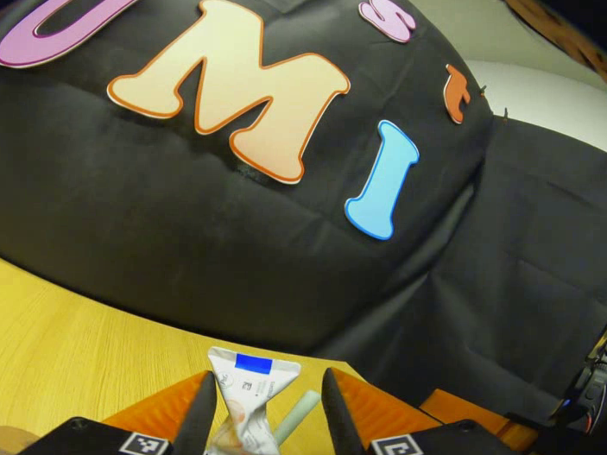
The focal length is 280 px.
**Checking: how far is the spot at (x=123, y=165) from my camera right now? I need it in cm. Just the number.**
31.8

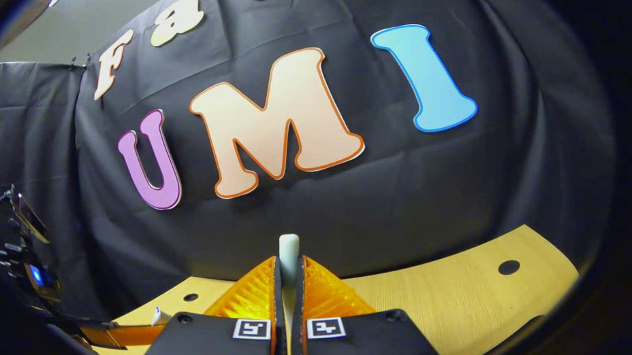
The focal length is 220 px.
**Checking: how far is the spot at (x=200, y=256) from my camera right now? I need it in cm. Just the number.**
56.1

